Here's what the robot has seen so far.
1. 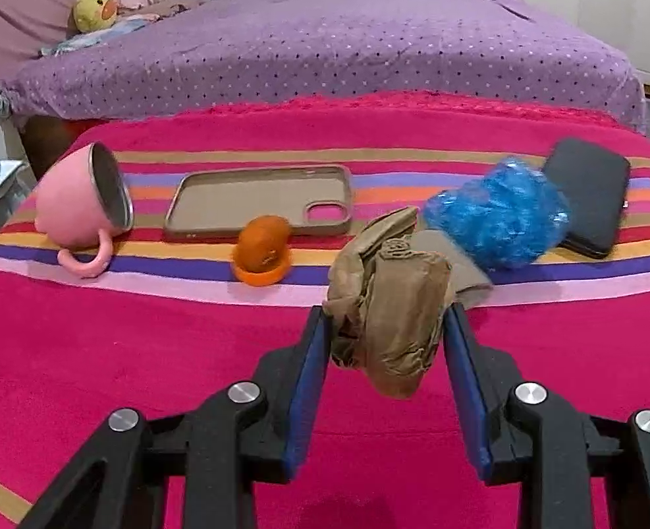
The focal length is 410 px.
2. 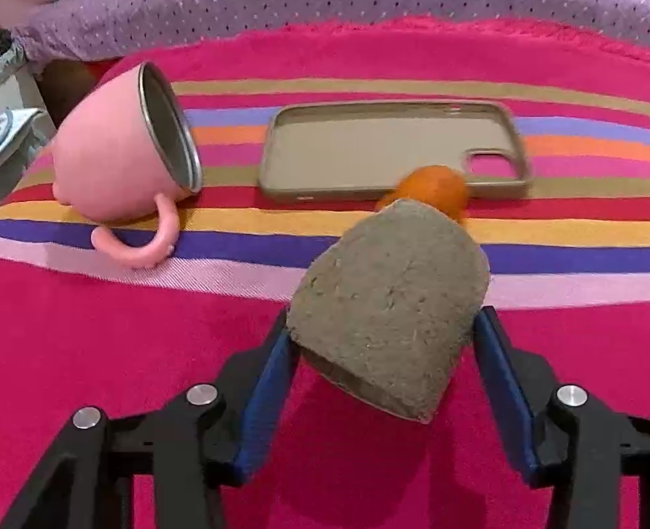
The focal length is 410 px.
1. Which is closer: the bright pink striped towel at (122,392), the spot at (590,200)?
The bright pink striped towel at (122,392) is the nearer one.
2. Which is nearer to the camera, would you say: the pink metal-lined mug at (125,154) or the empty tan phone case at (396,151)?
The pink metal-lined mug sits closer.
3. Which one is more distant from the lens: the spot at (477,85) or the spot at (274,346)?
The spot at (477,85) lies farther out.
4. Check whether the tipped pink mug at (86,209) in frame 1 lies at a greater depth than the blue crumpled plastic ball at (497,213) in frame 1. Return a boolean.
true
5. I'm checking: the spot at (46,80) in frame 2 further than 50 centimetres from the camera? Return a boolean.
true
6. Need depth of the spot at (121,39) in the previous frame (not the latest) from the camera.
The camera is 123.4 centimetres from the spot at (121,39) in the previous frame (not the latest).
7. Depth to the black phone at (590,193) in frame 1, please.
About 27.9 centimetres from the camera.
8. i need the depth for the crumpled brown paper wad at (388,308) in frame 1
10.9 centimetres from the camera.
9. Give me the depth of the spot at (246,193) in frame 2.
Close to 21.8 centimetres.
